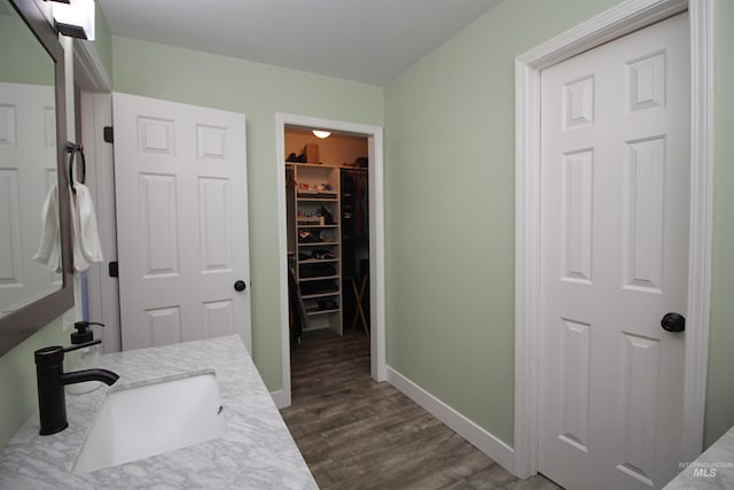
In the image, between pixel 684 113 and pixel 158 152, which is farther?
pixel 158 152

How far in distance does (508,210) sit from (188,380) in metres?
1.62

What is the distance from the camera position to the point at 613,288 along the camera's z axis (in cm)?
141

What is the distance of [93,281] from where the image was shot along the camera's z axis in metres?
1.87

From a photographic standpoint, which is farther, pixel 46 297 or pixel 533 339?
pixel 533 339

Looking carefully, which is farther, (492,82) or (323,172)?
(323,172)

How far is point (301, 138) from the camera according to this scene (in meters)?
4.38

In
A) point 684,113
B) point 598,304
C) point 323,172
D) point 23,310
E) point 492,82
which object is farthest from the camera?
point 323,172

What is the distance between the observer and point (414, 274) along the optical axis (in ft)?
8.30

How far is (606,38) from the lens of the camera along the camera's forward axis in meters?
1.35

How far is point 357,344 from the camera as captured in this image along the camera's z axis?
3.74 meters

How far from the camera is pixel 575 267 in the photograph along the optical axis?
5.06ft

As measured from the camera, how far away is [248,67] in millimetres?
2328

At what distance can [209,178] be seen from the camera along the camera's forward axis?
6.89ft

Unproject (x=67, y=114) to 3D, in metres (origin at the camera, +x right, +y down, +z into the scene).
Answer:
(-1.06, -0.46, 1.17)

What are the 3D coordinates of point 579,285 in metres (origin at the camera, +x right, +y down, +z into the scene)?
(0.98, 0.19, 1.53)

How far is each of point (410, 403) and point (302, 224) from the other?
2.43m

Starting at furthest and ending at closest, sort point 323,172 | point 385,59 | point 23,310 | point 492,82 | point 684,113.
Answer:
point 323,172, point 385,59, point 492,82, point 684,113, point 23,310

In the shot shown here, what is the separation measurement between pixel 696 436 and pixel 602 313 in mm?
487

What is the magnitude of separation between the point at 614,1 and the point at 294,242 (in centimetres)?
351

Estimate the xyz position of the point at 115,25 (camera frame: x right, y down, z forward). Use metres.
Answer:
(-1.43, -1.24, 1.87)

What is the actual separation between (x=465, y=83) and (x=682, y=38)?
998 mm

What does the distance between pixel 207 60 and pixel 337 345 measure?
9.53 feet
